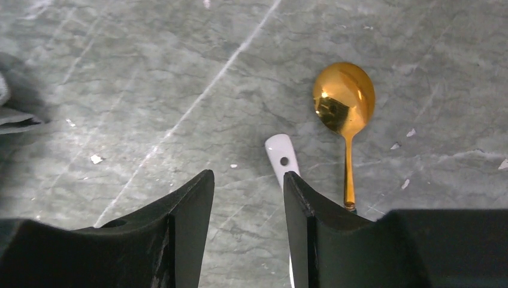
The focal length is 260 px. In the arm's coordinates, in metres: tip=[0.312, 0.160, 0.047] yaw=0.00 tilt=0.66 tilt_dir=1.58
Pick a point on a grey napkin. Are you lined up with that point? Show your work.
Grey napkin: at (18, 122)
Going straight down, the gripper lands at: (251, 157)
Error right in the picture: about -0.154 m
Error up in the picture: about 0.027 m
Picture right, in the arm's axes = (cos(yaw), sin(yaw)) = (cos(0.00), sin(0.00)) = (1.000, 0.000)
Picture up, in the arm's axes = (-sin(yaw), cos(yaw)) = (0.000, 1.000)
Move = error right * picture right + error up * picture up = -0.154 * (1.000, 0.000) + 0.027 * (0.000, 1.000) = (-0.154, 0.027) m
Goal = tip + move = (0.312, 0.160) + (-0.154, 0.027) = (0.158, 0.187) m
Distance to move = sqrt((-0.154)^2 + 0.027^2) = 0.156 m
Lined up (within 0.02 m)? 0.156 >= 0.02, so no
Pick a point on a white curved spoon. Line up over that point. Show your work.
White curved spoon: at (279, 148)
Going straight down, the gripper lands at: (251, 157)
Error right in the picture: about 0.020 m
Error up in the picture: about 0.008 m
Picture right, in the arm's axes = (cos(yaw), sin(yaw)) = (cos(0.00), sin(0.00)) = (1.000, 0.000)
Picture up, in the arm's axes = (-sin(yaw), cos(yaw)) = (0.000, 1.000)
Move = error right * picture right + error up * picture up = 0.020 * (1.000, 0.000) + 0.008 * (0.000, 1.000) = (0.020, 0.008) m
Goal = tip + move = (0.312, 0.160) + (0.020, 0.008) = (0.332, 0.168) m
Distance to move = sqrt(0.020^2 + 0.008^2) = 0.022 m
Already lined up (within 0.02 m)? 0.022 >= 0.02, so no
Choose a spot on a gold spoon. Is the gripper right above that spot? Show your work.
Gold spoon: at (344, 95)
Going straight down, the gripper lands at: (251, 157)
Error right in the picture: about 0.062 m
Error up in the picture: about 0.043 m
Picture right, in the arm's axes = (cos(yaw), sin(yaw)) = (cos(0.00), sin(0.00)) = (1.000, 0.000)
Picture up, in the arm's axes = (-sin(yaw), cos(yaw)) = (0.000, 1.000)
Move = error right * picture right + error up * picture up = 0.062 * (1.000, 0.000) + 0.043 * (0.000, 1.000) = (0.062, 0.043) m
Goal = tip + move = (0.312, 0.160) + (0.062, 0.043) = (0.374, 0.203) m
Distance to move = sqrt(0.062^2 + 0.043^2) = 0.075 m
Lined up (within 0.02 m)? 0.075 >= 0.02, so no
